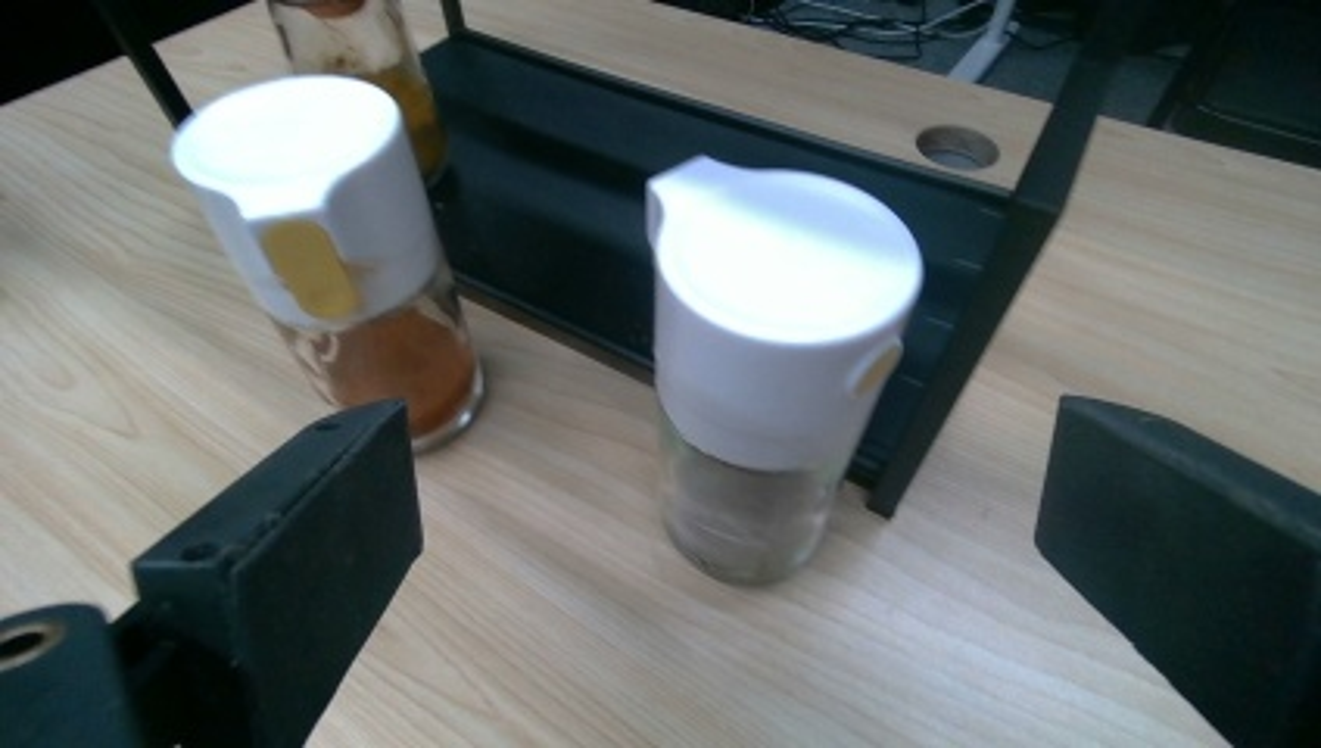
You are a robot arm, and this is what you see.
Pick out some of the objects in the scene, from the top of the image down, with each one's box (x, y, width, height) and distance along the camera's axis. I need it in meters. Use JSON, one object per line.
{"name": "black metal rack", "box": [97, 0, 1046, 517], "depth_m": 0.354}
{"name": "glass jar with spice", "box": [171, 75, 312, 374], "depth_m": 0.167}
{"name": "white lidded glass jar", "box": [648, 156, 274, 427], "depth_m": 0.142}

